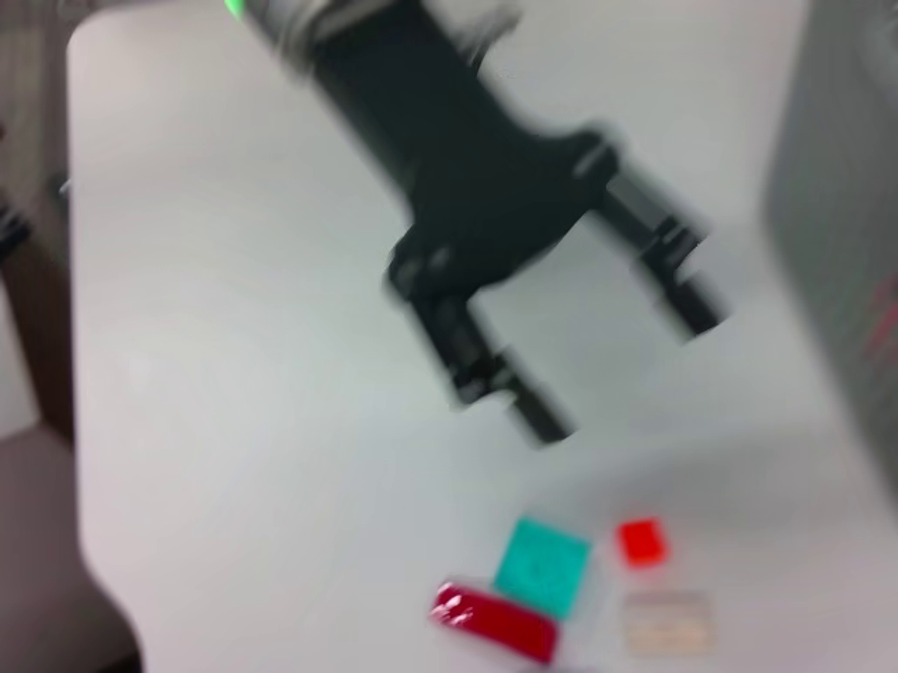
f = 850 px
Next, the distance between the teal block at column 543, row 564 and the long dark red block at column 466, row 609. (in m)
0.035 m
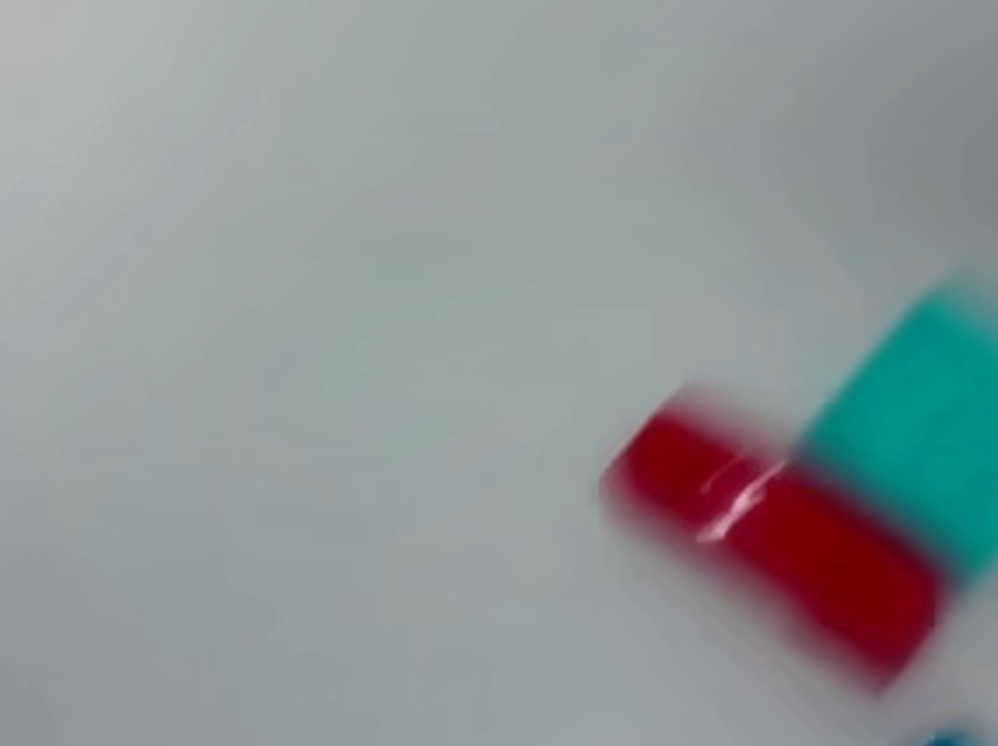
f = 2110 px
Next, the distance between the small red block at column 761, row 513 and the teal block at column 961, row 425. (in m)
0.032 m
